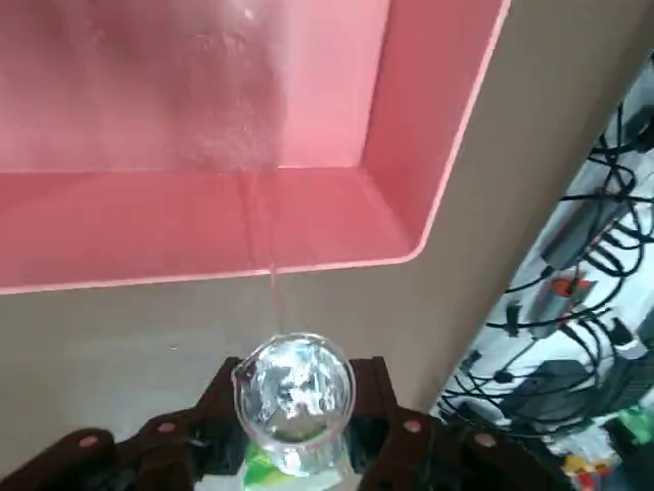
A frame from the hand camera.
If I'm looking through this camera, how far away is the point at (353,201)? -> 11.2 inches.
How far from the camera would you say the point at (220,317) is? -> 15.8 inches.
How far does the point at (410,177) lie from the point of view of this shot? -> 9.5 inches.
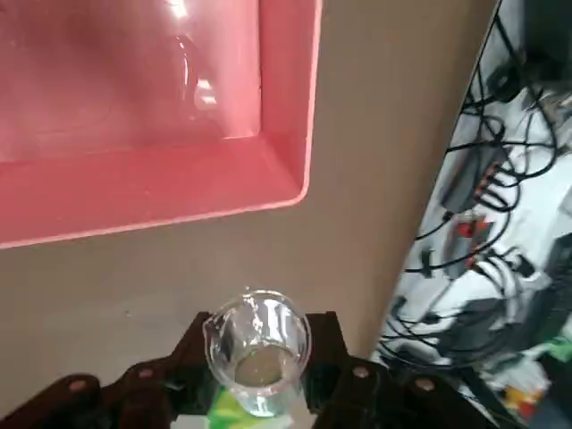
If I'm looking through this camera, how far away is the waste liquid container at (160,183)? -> 10.4 inches.
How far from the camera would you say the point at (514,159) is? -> 17.1 inches.
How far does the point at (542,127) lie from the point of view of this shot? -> 16.8 inches.
